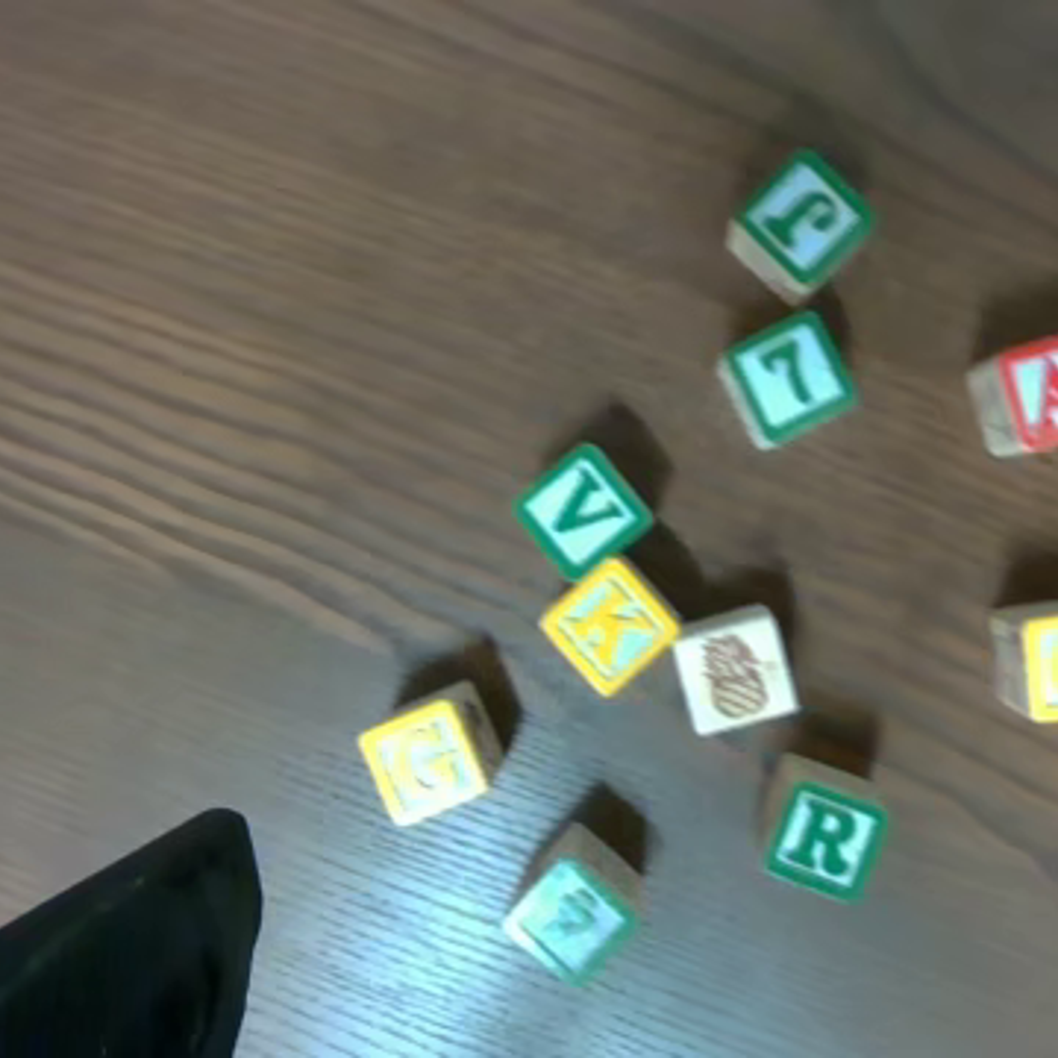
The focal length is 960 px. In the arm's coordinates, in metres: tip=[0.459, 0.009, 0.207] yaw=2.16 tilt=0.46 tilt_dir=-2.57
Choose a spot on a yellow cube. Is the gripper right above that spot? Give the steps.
Yellow cube: at (609, 627)
Going straight down, the gripper lands at: (649, 651)
Gap right in the picture ≈ -0.011 m
Gap up in the picture ≈ 0.006 m
Picture right, in the arm's axes = (cos(yaw), sin(yaw)) = (cos(2.16), sin(2.16)) = (-0.556, 0.831)
Picture up, in the arm's axes = (-sin(yaw), cos(yaw)) = (-0.831, -0.556)
Move = gap right × picture right + gap up × picture up = -0.011 × (-0.556, 0.831) + 0.006 × (-0.831, -0.556) = (0.001, -0.012) m
Goal = tip + move = (0.459, 0.009) + (0.001, -0.012) = (0.460, -0.003) m
Length of the move = √(0.001² + (-0.012)²) = 0.012 m
Lined up (within 0.02 m)? 0.012 < 0.02, so yes
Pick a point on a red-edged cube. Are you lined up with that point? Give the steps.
Red-edged cube: at (1041, 386)
Going straight down, the gripper lands at: (649, 651)
Gap right in the picture ≈ 0.113 m
Gap up in the picture ≈ 0.077 m
Picture right, in the arm's axes = (cos(yaw), sin(yaw)) = (cos(2.16), sin(2.16)) = (-0.556, 0.831)
Picture up, in the arm's axes = (-sin(yaw), cos(yaw)) = (-0.831, -0.556)
Move = gap right × picture right + gap up × picture up = 0.113 × (-0.556, 0.831) + 0.077 × (-0.831, -0.556) = (-0.127, 0.051) m
Goal = tip + move = (0.459, 0.009) + (-0.127, 0.051) = (0.332, 0.060) m
Length of the move = √((-0.127)² + 0.051²) = 0.137 m
Lined up (within 0.02 m)? 0.137 ≥ 0.02, so no
